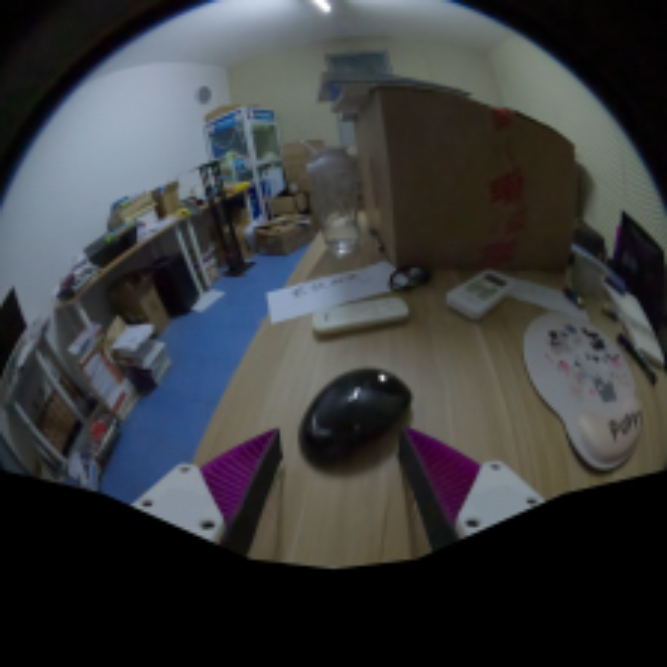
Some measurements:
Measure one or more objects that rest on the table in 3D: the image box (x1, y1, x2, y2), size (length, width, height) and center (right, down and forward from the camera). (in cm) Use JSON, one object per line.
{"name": "black computer mouse", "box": [298, 369, 411, 465], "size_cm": [9.6, 5.4, 3.3], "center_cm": [1.5, 6.8, 20.8]}

